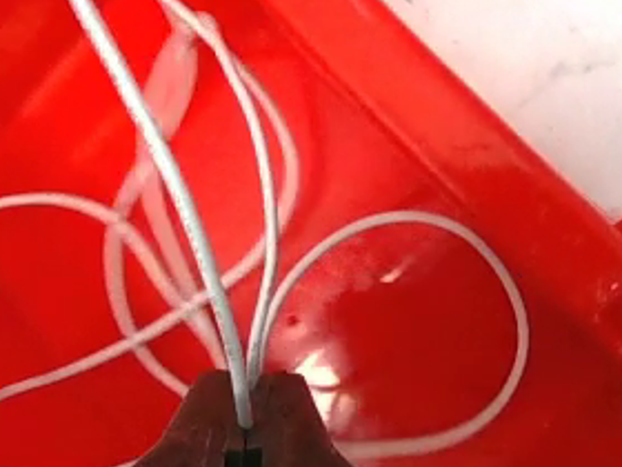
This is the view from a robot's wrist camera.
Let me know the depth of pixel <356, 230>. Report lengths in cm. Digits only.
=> 17.9
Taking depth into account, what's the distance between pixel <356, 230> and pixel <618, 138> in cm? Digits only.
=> 5.3
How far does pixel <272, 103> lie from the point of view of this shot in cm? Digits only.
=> 18.4
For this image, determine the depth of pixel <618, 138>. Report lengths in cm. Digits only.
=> 16.6
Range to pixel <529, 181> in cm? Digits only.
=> 9.6
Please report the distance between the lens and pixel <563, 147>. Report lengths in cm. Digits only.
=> 16.9
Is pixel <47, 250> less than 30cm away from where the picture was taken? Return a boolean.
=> true
